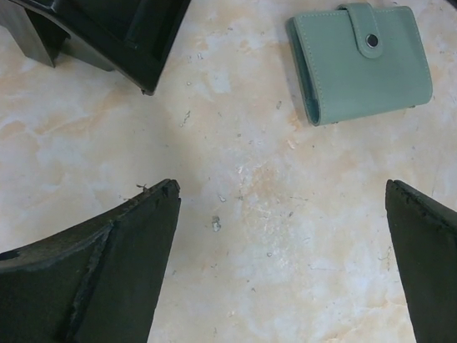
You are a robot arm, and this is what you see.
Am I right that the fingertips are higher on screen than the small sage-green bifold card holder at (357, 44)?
no
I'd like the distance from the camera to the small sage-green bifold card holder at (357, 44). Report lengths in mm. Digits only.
250
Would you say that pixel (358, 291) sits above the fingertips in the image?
no
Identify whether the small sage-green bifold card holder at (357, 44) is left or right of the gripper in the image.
right
